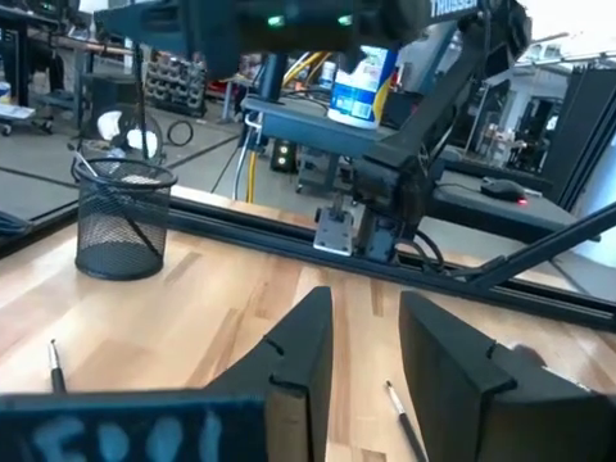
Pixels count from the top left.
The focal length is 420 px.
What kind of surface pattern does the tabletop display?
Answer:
The tabletop displays a wood grain pattern of light and darker brown strips.
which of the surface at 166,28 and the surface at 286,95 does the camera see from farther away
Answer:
surface at 286,95
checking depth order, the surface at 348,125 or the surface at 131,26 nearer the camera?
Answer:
surface at 131,26
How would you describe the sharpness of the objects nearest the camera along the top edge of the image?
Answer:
Blurred and out of focus.
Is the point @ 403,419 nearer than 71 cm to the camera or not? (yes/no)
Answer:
Yes.
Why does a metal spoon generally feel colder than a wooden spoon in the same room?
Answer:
Metal conducts heat away from the hand more quickly than wood does.
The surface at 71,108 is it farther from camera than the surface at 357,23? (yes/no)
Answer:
Yes.
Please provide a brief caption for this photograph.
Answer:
A robotic gripper above a wooden workbench
